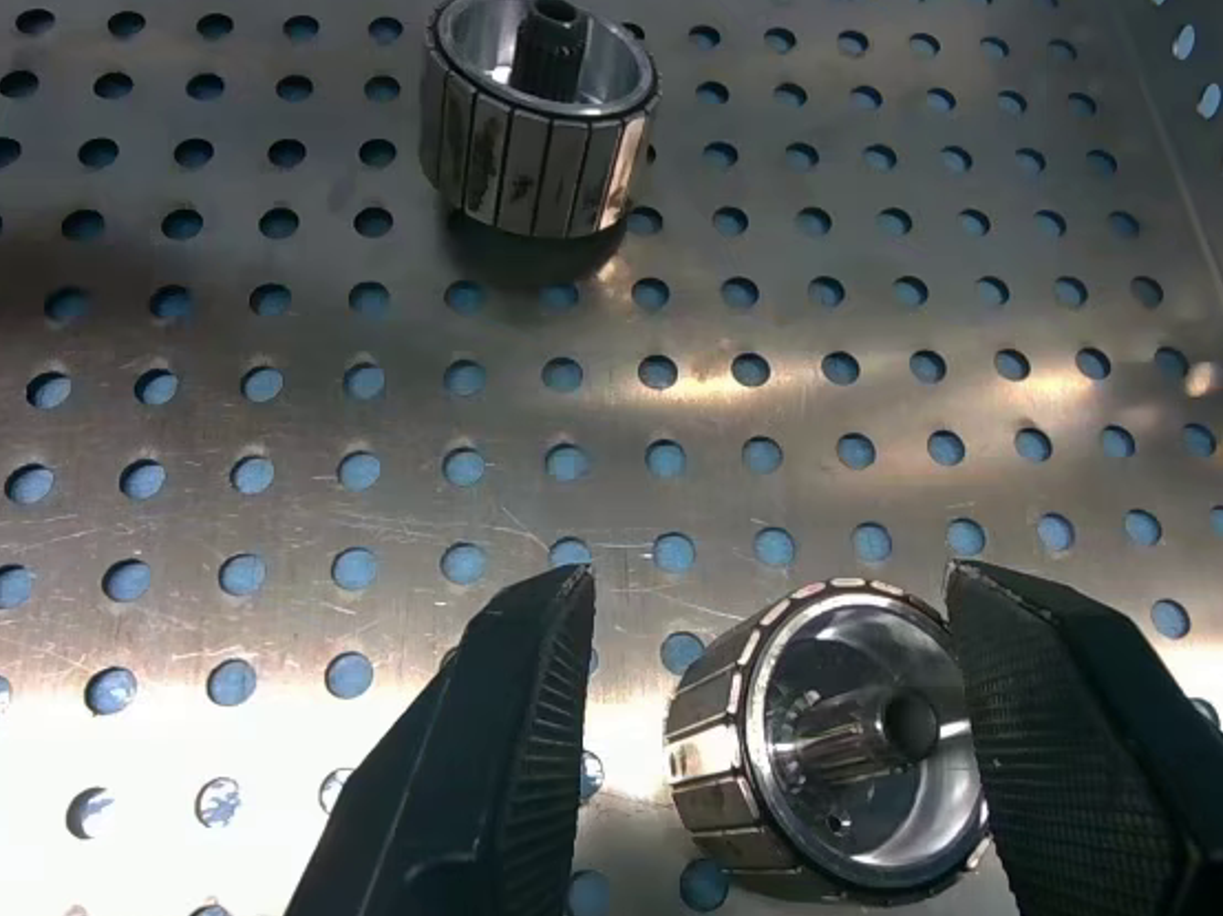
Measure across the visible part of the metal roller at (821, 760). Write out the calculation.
Real span ≈ 3.7 cm
Edges: (790, 595), (846, 890)
Span in pixels = √((846 − 790)² + (890 − 595)²) = 300 px
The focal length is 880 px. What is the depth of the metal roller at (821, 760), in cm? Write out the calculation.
Depth = focal length × real span ÷ span in pixels = 880 × 3.7 ÷ 300 = 10.9 cm
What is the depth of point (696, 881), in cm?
12.9
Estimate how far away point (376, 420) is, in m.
0.151
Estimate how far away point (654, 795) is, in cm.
13.3
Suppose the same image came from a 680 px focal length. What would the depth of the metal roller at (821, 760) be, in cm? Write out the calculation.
Depth = focal length × real span ÷ span in pixels = 680 × 3.7 ÷ 300 = 8.4 cm
